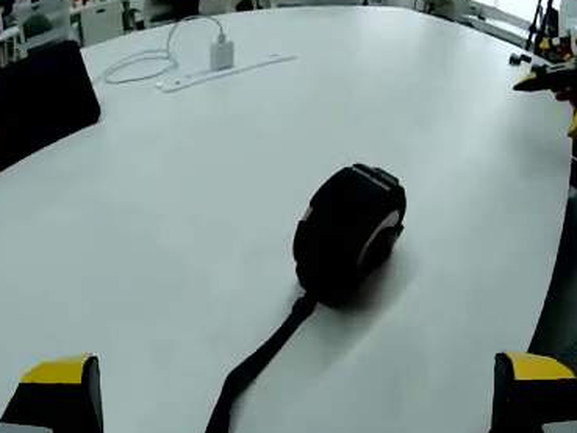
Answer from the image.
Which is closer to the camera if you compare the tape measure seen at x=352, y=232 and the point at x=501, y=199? The tape measure seen at x=352, y=232 is the nearer one.
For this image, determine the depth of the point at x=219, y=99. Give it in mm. Looks like 483 mm.
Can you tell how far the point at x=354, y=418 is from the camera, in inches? About 6.9 in from the camera.
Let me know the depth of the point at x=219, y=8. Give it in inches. 125.1 in, roughly.
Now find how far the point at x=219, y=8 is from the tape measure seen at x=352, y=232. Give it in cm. About 387.2 cm.
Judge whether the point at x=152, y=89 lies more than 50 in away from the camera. Nope
